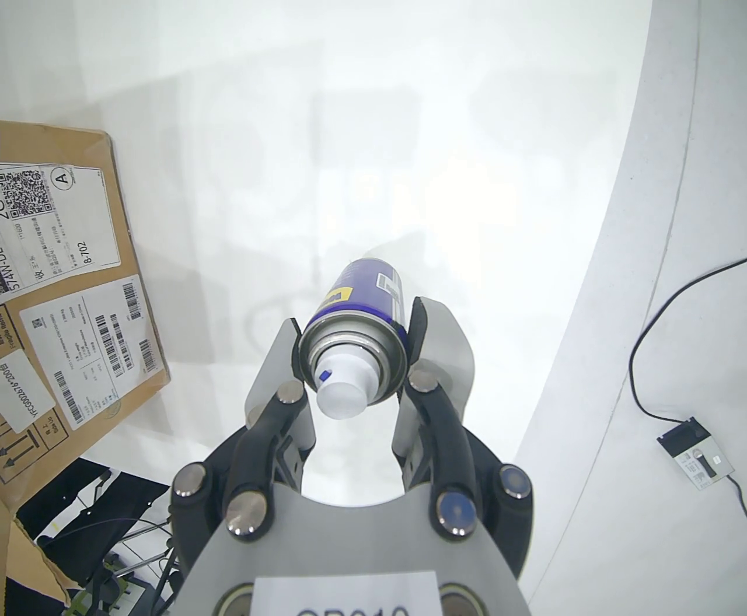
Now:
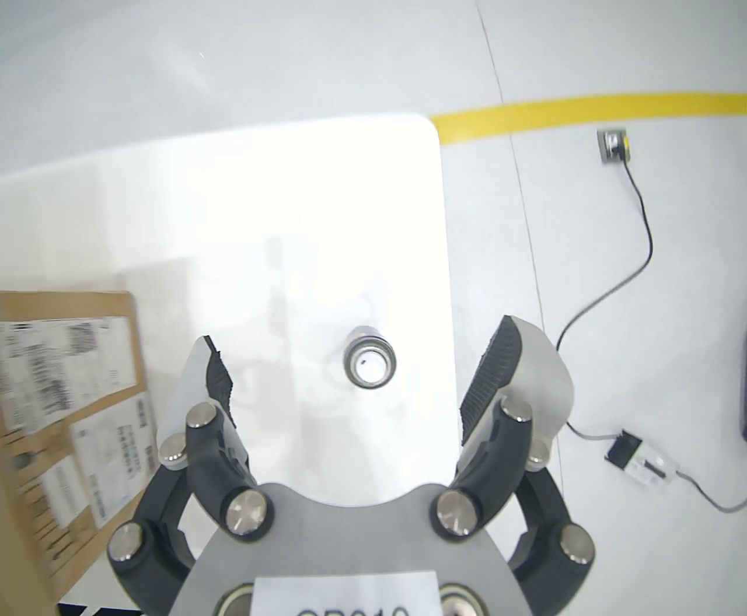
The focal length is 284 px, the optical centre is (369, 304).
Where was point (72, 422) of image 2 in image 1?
[20, 308]
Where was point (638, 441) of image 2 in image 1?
[706, 434]
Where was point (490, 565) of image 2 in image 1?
on the gripper
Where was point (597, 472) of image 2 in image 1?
[643, 450]
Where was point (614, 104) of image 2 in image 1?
out of view
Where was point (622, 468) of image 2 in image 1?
[673, 454]
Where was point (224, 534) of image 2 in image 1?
on the gripper
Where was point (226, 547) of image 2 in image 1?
on the gripper
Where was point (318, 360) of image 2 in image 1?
hidden
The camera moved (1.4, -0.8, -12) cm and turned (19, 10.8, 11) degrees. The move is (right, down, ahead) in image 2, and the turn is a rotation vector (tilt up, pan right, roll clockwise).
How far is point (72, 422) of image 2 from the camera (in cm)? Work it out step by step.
Match in image 1: (20, 308)
Lens distortion: too large to triangulate
Estimated depth ≈ 22.0 cm
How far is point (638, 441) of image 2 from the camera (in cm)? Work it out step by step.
Match in image 1: (706, 434)
Lens distortion: too large to triangulate
Estimated depth ≈ 92.7 cm
